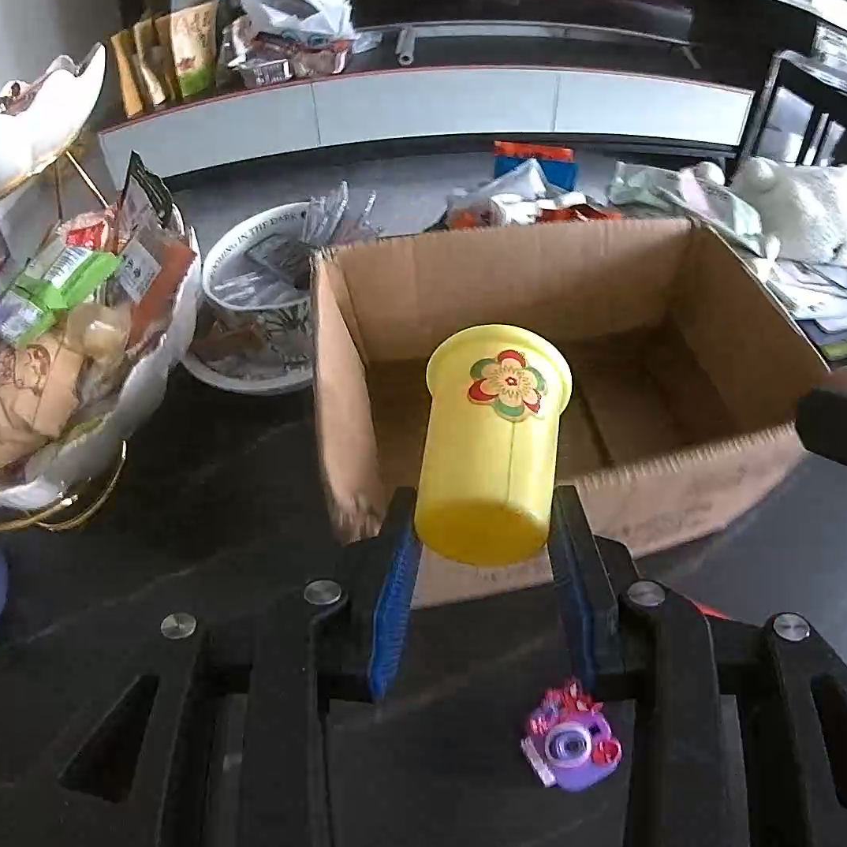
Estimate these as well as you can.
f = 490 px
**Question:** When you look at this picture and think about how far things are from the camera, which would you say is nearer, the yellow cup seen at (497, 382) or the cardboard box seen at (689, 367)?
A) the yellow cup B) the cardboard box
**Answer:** A

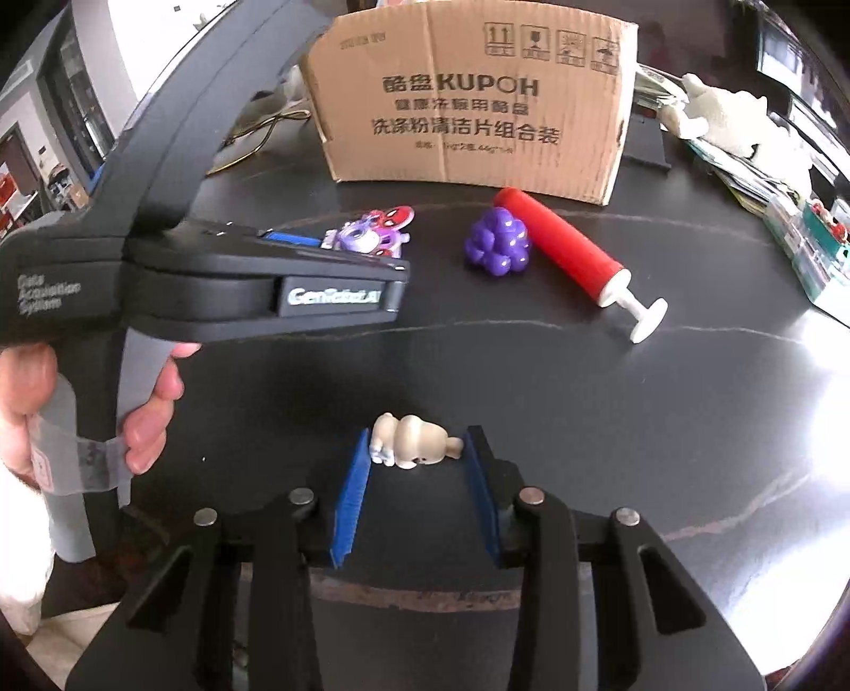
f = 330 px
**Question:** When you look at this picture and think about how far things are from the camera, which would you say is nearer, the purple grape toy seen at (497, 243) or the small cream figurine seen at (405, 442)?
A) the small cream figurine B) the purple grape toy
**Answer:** A

